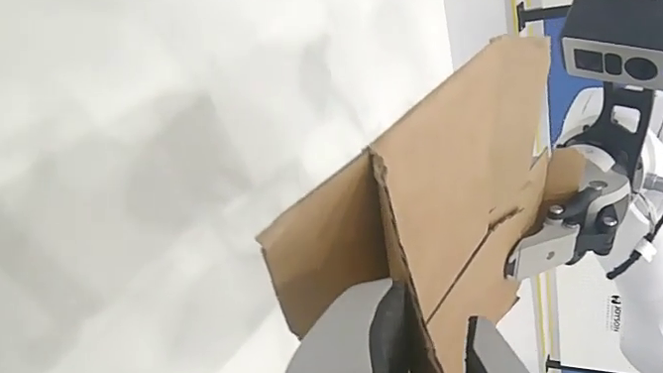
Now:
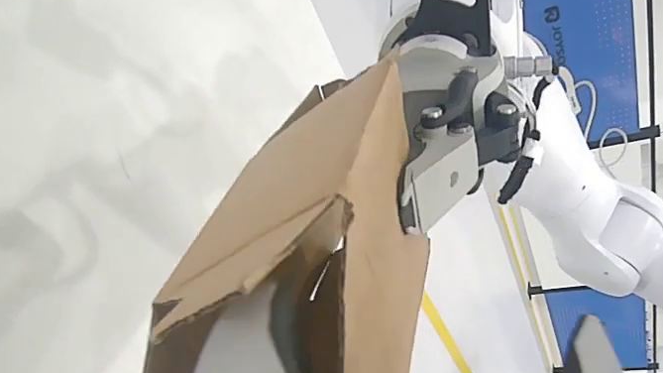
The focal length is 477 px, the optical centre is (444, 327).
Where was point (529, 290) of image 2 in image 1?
[548, 362]
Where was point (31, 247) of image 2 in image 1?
[220, 227]
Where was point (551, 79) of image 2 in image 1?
out of view
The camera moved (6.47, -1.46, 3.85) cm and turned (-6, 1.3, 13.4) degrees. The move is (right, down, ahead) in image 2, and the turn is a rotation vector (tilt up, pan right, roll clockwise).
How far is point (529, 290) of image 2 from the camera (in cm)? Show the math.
Same point in image 1: (548, 362)
Lens distortion: small
Without the rotation = (548, 362) rotated by (6, -1.3, -13.4) degrees = (536, 289)
Parallax in x = 536 - 529 = 7 px, too small to triangulate
Depth by eye ≈ 436.3 cm
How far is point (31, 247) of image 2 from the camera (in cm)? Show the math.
Same point in image 1: (220, 227)
Lens distortion: too large to triangulate
Depth by eye ≈ 25.1 cm
